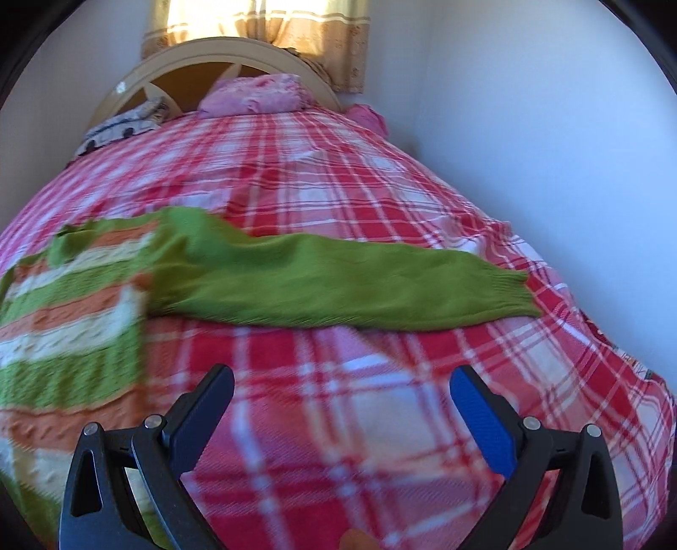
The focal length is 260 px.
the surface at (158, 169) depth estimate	42.6cm.
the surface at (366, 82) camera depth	132.4cm.
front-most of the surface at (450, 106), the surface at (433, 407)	The surface at (433, 407).
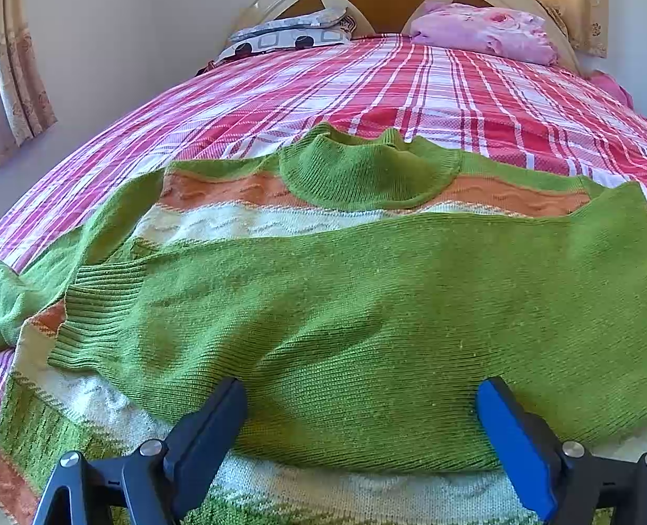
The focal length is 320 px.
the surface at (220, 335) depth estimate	12.4cm.
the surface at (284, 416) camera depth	9.9cm.
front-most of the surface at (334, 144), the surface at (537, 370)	The surface at (537, 370).
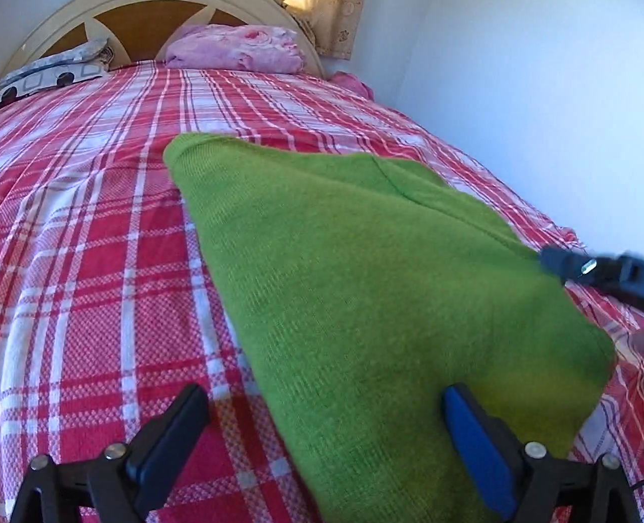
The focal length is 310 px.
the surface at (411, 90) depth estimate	176.7cm.
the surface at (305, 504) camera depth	8.3cm.
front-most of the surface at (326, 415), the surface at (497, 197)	The surface at (326, 415).
